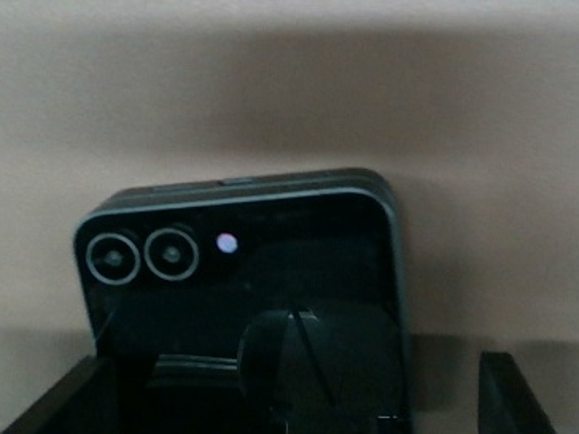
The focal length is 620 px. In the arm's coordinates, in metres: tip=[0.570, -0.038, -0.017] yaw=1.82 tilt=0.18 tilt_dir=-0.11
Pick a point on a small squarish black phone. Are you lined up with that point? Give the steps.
Small squarish black phone: at (245, 285)
Where the gripper would land: (298, 365)
Offset right in the image ≈ -0.007 m
Offset up in the image ≈ 0.036 m
Image right, in the arm's axes = (cos(yaw), sin(yaw)) = (cos(1.82), sin(1.82)) = (-0.247, 0.969)
Image up, in the arm's axes = (-sin(yaw), cos(yaw)) = (-0.969, -0.247)
Move = offset right * image right + offset up * image up = -0.007 * (-0.247, 0.969) + 0.036 * (-0.969, -0.247) = (-0.033, -0.016) m
Target = tip + move = (0.570, -0.038) + (-0.033, -0.016) = (0.537, -0.054) m
Distance to move = sqrt((-0.033)^2 + (-0.016)^2) = 0.037 m
Lined up (within 0.02 m)? 0.037 >= 0.02, so no
